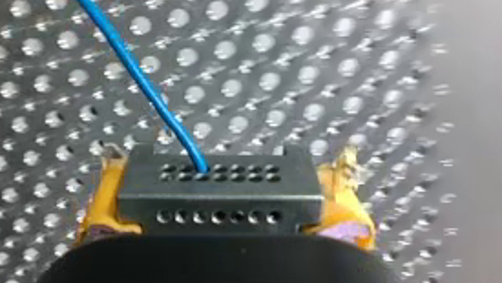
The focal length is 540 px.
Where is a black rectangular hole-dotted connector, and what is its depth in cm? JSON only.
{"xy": [254, 196], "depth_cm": 11.5}
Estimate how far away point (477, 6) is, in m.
0.260
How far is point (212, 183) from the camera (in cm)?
11.9
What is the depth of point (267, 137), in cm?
29.4
